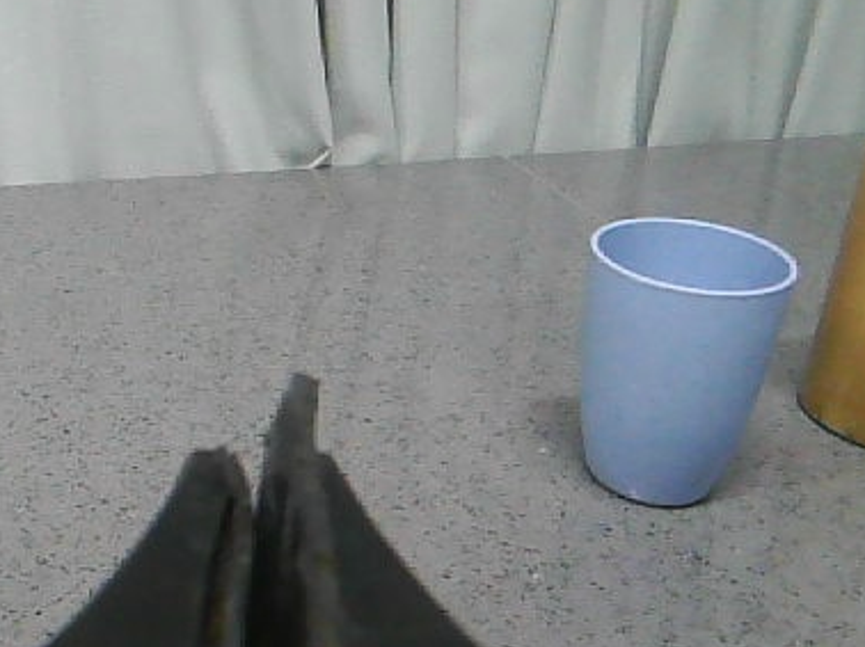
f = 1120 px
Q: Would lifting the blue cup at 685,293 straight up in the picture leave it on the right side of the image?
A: Yes.
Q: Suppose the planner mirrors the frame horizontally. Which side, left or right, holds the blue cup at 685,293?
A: Left.
